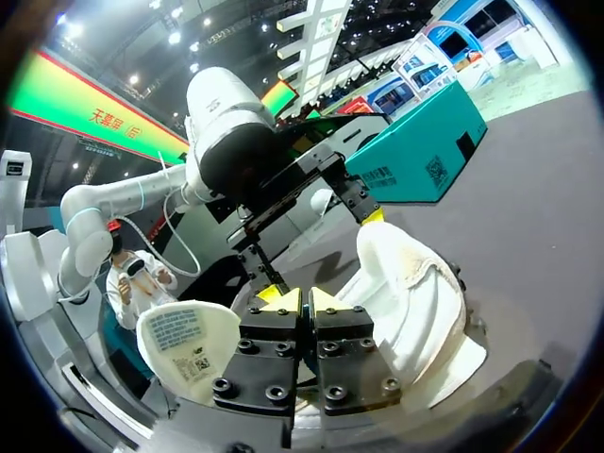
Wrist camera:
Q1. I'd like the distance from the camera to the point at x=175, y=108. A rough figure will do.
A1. 4.4m

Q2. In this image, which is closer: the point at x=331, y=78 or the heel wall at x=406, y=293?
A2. the heel wall at x=406, y=293

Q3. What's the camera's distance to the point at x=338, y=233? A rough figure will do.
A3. 0.6m

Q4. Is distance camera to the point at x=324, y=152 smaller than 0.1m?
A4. nope

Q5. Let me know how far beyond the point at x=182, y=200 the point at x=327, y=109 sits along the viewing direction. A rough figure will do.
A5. 6.4m

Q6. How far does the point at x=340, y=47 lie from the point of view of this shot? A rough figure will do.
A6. 5.9m

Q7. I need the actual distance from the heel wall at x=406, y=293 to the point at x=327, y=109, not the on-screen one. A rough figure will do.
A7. 8.1m

